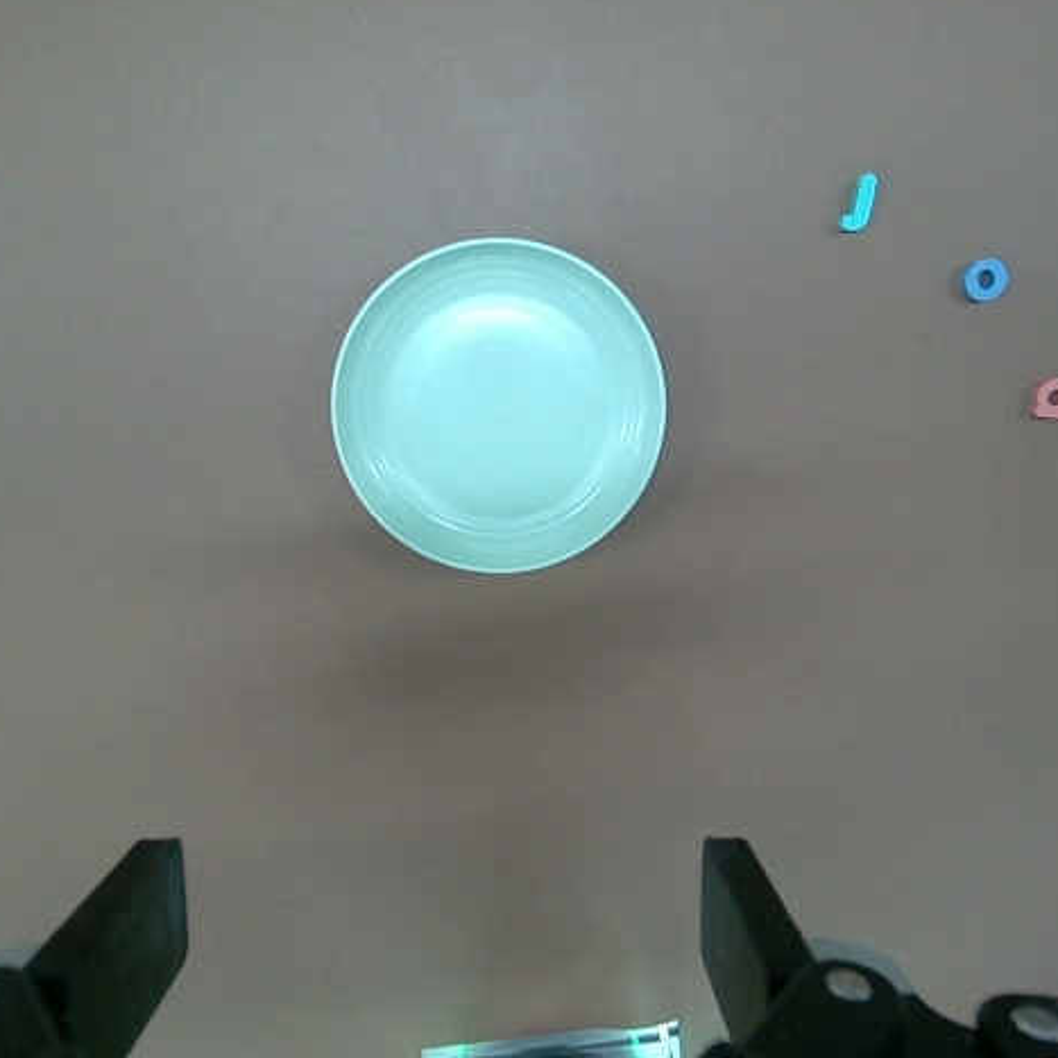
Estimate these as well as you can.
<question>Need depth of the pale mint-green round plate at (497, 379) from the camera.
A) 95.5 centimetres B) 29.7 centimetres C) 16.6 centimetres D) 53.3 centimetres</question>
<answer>D</answer>
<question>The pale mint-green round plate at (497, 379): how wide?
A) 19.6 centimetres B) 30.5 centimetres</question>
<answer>A</answer>
